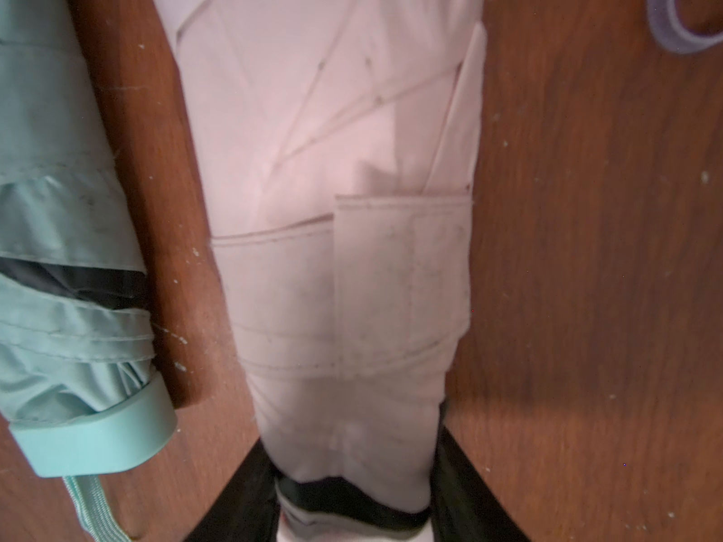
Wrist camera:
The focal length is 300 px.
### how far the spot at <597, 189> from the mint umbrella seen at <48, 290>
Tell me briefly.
They're about 16.1 cm apart.

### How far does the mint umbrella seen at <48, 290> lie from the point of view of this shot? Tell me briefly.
Estimated at 8.8 cm.

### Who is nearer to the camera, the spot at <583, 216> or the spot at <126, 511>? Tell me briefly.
That's the spot at <583, 216>.

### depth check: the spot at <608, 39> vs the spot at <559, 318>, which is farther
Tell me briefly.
The spot at <559, 318> is farther.

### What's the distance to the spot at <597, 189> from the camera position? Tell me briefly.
About 8.8 cm.

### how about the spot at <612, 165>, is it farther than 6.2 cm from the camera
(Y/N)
Y

